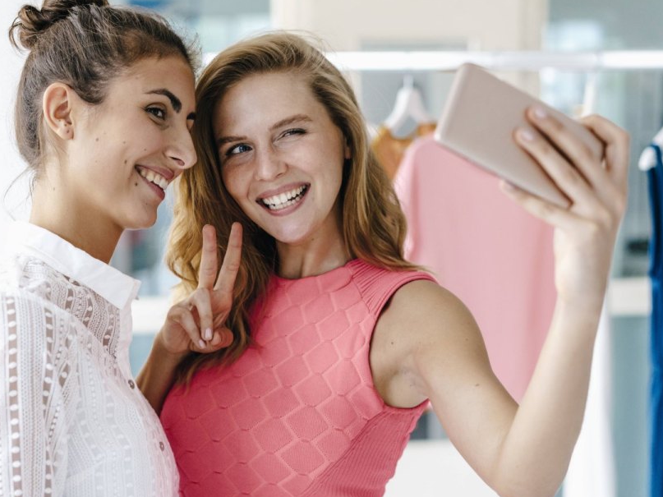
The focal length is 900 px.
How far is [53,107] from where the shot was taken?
124cm

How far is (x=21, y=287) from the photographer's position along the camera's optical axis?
3.52ft

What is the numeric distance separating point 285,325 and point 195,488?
0.30 metres

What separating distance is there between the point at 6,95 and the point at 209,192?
1308 millimetres

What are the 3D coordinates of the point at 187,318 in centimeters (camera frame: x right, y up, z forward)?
(-23, -11, 145)

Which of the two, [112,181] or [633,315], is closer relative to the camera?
[112,181]

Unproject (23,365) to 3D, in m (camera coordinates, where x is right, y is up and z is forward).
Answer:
(-0.35, -0.13, 1.01)

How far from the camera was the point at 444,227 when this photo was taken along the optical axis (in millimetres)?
2317

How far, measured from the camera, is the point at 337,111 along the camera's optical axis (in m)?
1.53

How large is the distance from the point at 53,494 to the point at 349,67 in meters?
1.27

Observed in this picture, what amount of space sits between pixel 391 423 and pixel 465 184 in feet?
3.46

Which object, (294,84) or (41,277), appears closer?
(41,277)

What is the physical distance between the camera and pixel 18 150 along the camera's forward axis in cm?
135

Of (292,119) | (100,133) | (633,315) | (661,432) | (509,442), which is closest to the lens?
(509,442)

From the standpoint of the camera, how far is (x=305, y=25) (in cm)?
311

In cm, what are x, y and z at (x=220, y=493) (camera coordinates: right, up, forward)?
(-17, -38, 140)

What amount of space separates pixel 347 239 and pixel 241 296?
205 millimetres

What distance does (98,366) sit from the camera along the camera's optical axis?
114 cm

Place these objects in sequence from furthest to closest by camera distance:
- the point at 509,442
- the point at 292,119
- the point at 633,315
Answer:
the point at 633,315, the point at 292,119, the point at 509,442

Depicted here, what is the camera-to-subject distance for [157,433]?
1.23m

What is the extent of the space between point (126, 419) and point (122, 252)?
6.87 ft

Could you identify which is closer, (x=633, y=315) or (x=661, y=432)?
(x=661, y=432)

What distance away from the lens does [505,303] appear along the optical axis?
2347mm
